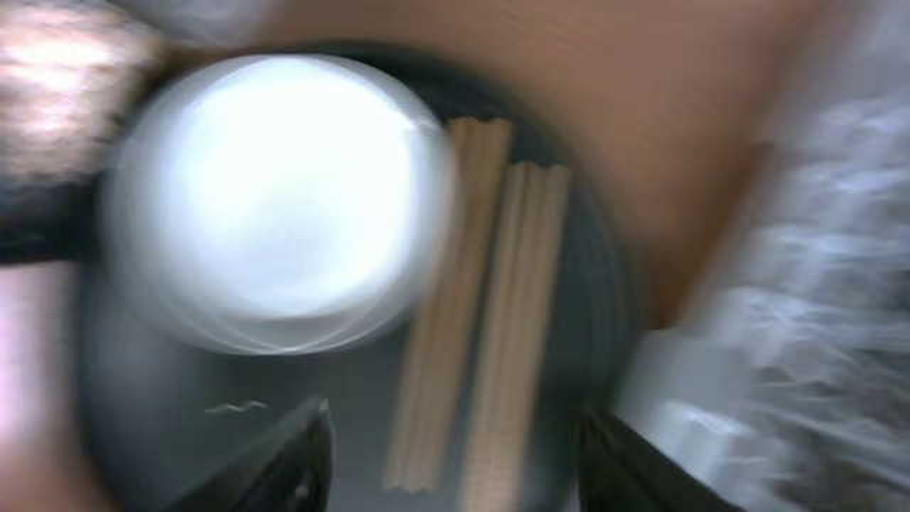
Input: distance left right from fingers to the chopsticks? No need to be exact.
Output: Right 24 millimeters
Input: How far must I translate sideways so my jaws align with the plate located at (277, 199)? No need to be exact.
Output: Left 117 millimeters
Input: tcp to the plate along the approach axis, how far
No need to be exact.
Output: ~221 millimeters
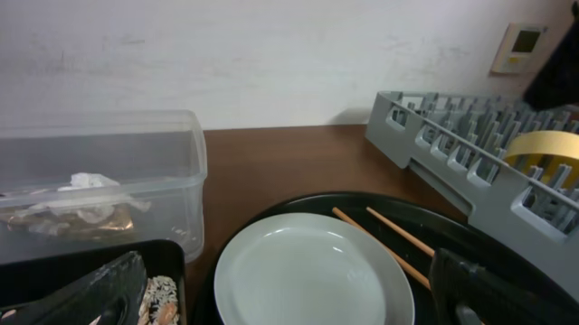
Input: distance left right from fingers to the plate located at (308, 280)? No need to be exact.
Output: Right 18 millimeters
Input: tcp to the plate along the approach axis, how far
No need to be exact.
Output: ~146 millimeters
